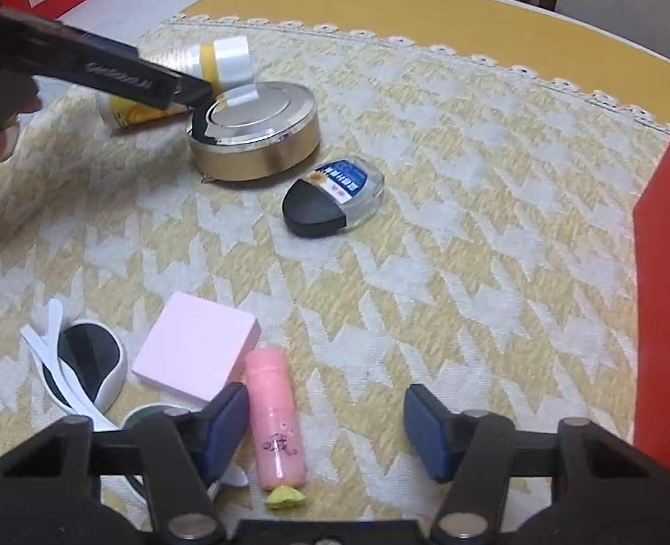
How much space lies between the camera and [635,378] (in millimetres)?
175

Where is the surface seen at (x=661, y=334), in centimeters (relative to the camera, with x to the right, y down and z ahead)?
(14.3, 2.6, 16.3)

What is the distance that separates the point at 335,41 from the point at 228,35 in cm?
10.2

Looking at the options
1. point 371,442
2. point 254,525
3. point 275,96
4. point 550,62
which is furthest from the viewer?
point 550,62

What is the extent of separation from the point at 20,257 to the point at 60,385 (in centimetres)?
12.0

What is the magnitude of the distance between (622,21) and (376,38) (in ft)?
3.141

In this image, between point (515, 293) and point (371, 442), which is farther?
point (515, 293)

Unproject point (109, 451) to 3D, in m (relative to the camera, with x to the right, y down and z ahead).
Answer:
(-0.047, 0.037, 0.082)

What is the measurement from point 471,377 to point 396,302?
4.7cm

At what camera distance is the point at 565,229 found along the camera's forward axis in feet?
0.746

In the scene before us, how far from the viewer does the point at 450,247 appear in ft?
0.724

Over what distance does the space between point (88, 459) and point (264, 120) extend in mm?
205

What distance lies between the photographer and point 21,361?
18.5cm

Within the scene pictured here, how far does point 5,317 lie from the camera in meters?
0.200

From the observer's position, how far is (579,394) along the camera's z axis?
0.172m

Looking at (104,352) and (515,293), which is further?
(515,293)

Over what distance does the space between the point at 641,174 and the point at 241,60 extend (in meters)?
0.276

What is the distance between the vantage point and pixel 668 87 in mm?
336

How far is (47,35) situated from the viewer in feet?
0.510

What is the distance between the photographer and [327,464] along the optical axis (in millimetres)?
160

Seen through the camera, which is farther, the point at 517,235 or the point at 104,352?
the point at 517,235

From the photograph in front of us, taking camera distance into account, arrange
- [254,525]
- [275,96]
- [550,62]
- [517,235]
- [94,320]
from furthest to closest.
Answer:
[550,62]
[275,96]
[517,235]
[94,320]
[254,525]

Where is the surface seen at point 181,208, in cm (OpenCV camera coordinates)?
(-8.4, -3.6, 24.1)
